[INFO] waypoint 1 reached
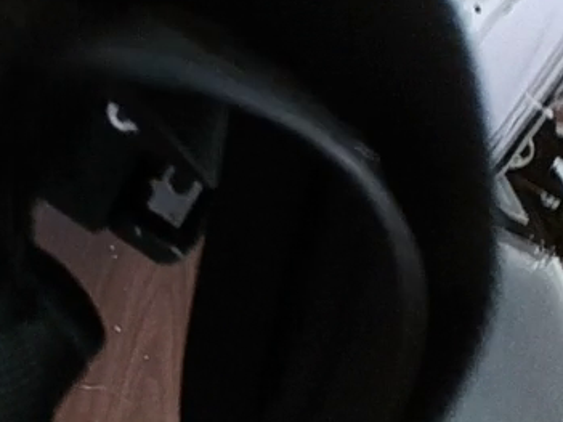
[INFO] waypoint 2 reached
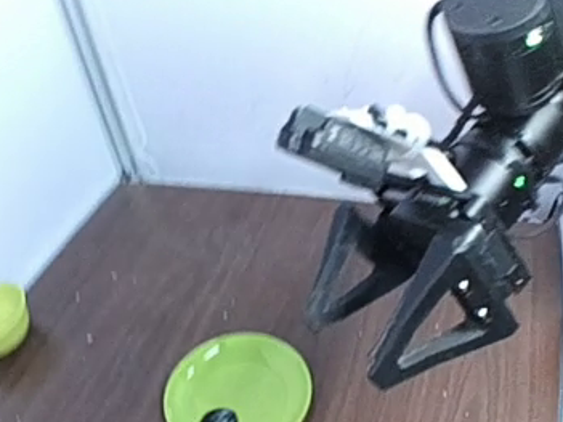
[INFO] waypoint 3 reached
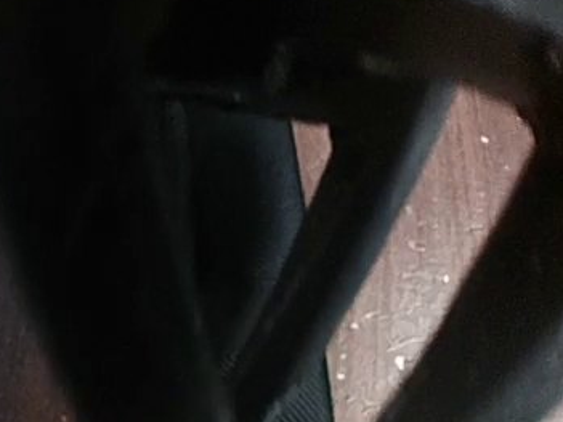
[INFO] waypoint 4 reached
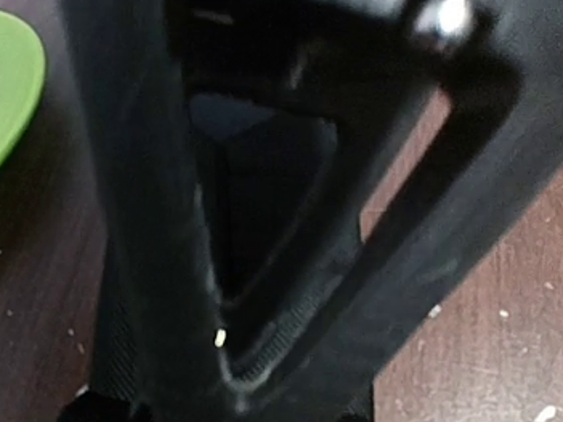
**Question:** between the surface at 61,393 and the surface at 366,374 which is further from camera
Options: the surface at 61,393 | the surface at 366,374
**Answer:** the surface at 61,393

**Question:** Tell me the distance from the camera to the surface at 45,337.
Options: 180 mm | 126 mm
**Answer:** 126 mm

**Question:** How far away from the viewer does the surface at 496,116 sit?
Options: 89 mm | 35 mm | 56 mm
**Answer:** 56 mm

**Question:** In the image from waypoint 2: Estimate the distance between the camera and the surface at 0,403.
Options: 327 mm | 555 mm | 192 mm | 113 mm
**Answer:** 555 mm

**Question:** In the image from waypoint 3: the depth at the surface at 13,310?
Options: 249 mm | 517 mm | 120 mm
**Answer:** 120 mm

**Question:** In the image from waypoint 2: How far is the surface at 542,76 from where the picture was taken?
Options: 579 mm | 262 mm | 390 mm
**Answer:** 262 mm

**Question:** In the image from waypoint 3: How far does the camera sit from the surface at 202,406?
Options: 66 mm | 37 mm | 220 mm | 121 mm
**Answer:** 37 mm

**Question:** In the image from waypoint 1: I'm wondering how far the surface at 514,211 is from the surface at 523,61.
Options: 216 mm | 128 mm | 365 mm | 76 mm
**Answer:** 365 mm

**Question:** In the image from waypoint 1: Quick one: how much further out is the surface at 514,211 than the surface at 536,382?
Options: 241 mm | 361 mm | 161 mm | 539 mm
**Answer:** 361 mm

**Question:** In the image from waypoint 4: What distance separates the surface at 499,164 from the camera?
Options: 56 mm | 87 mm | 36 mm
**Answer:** 56 mm

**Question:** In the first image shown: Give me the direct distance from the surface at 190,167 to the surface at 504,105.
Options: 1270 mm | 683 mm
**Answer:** 683 mm

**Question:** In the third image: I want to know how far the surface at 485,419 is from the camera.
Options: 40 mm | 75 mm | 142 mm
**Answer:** 40 mm

